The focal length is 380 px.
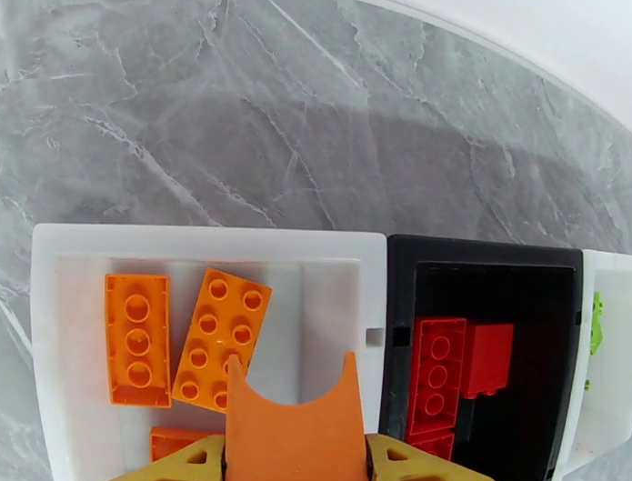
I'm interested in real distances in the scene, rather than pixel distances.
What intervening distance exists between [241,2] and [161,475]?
0.796 feet

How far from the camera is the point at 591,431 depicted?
0.712 ft

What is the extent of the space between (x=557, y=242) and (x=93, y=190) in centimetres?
32.1

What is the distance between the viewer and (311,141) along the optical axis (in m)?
0.20

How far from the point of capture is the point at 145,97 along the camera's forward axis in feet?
0.59

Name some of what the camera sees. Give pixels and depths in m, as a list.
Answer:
- orange arched lego (295, 441): 0.074 m

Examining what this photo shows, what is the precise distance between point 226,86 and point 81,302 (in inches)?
5.34

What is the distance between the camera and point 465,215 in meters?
0.23

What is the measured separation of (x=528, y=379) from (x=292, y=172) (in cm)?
17.7

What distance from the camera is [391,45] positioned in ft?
0.74

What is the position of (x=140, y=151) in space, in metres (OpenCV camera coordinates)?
(-0.091, -0.048, 0.180)

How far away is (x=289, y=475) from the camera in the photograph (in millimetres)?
68

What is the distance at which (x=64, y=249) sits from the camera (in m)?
0.10

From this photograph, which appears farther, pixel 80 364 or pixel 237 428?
pixel 80 364

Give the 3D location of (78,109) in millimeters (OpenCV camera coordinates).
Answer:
(-131, -76, 170)

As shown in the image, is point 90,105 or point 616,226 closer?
point 90,105

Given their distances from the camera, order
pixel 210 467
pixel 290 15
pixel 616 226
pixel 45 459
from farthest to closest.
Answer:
pixel 616 226 → pixel 290 15 → pixel 45 459 → pixel 210 467

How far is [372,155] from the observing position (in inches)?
8.43
